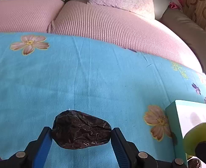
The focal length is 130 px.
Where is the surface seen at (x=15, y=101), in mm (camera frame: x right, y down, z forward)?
(-124, 24, 152)

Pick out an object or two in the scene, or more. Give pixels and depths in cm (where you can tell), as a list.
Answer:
- dried date [82,130]: 10.2 cm
- tray [170,115]: 21.5 cm
- blue flowered cloth [35,83]: 18.4 cm
- apple [202,136]

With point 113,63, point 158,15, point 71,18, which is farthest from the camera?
point 158,15

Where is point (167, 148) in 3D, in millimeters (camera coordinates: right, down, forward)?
(116, 105, 182)

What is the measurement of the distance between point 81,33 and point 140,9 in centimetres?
46.4

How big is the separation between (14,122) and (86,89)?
4.85 inches

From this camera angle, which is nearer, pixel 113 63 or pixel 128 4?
pixel 113 63

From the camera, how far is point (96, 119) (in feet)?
0.389

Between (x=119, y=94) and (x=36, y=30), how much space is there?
31.5 cm

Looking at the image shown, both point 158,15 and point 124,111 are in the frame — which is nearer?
point 124,111

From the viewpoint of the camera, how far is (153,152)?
170 millimetres

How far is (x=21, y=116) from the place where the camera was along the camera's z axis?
144 mm

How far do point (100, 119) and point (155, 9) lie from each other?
0.965 m

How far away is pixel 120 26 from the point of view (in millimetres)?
436

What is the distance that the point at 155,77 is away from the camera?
0.293 metres

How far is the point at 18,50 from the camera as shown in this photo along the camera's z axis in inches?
8.63

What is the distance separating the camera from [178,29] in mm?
716

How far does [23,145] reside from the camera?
12.1 centimetres
